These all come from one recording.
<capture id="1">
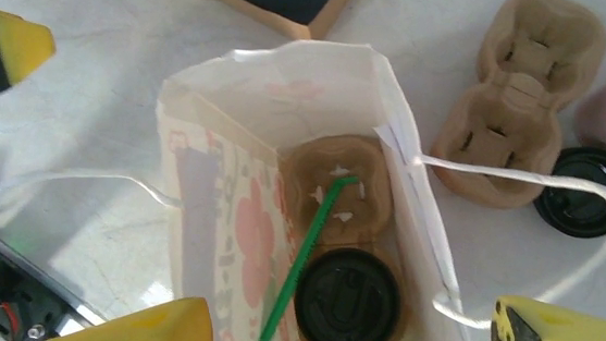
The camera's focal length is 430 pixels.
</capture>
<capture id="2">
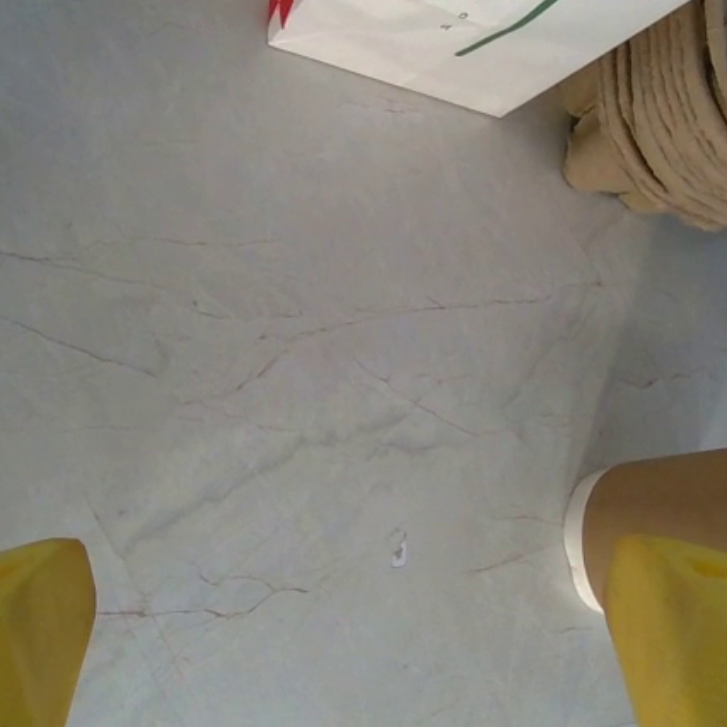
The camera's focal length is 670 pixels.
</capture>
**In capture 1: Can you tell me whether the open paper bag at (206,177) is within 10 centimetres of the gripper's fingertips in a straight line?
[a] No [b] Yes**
[a]

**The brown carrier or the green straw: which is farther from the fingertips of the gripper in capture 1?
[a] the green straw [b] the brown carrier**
[b]

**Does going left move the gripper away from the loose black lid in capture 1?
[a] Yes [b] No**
[a]

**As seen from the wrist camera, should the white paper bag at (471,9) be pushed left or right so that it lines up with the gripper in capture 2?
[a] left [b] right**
[a]

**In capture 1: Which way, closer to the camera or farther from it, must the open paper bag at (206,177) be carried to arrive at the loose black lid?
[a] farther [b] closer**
[a]

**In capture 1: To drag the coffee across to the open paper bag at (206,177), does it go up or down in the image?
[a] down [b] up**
[b]

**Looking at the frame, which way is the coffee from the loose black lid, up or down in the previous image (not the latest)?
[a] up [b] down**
[b]

